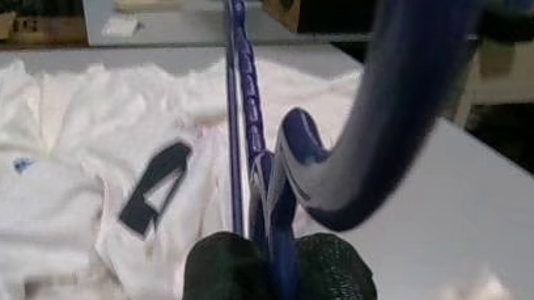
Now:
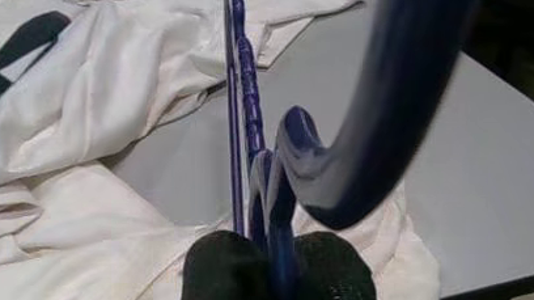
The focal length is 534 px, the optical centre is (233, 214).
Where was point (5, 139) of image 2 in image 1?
[170, 265]
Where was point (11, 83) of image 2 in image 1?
[158, 210]
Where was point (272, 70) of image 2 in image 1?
hidden
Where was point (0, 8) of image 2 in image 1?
[123, 134]
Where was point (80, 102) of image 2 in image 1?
hidden
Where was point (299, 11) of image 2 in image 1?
hidden
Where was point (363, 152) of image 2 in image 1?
on the gripper
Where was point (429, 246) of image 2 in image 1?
out of view
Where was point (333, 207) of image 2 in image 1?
on the gripper
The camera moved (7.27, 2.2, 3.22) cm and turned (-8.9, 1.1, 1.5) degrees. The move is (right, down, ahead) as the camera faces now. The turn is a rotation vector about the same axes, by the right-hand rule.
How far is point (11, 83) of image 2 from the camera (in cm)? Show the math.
Same point in image 1: (158, 210)
Lens distortion: small
Corrected for the turn = (158, 210) rotated by (8.9, -1.1, -1.5) degrees = (145, 128)
Disparity in x = 145 - 11 = 134 px
Pixels from centre = 145 - 233 = -88 px
Depth = (focal length · move right - pixels from centre · move ahead) / disparity = (534 · 7.27 - (-88) · 3.22) / 134 = (3882.18 - (-283.36)) / 134 = 4165.54 / 134 = 31.1 cm
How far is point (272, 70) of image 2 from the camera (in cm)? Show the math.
Same point in image 1: hidden, so can't triangulate
Depth ≈ 43.8 cm
